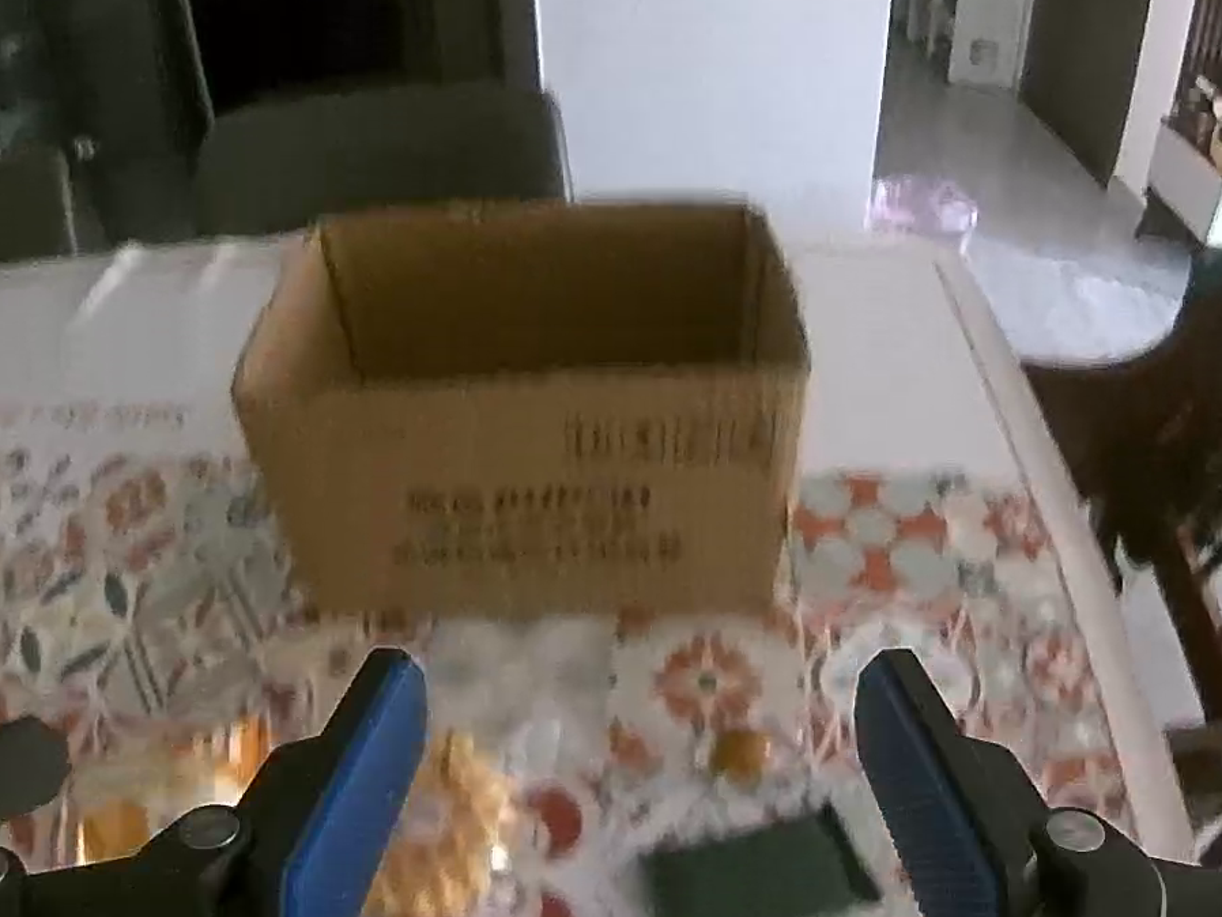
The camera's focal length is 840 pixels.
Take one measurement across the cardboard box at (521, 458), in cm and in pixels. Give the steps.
Actual span ~ 20.5 cm
Edges: (521, 207), (521, 617)
Apparent span = 617 - 207 = 410 px
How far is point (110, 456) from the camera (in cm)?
50.2
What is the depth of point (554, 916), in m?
0.297
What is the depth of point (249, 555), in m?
0.440
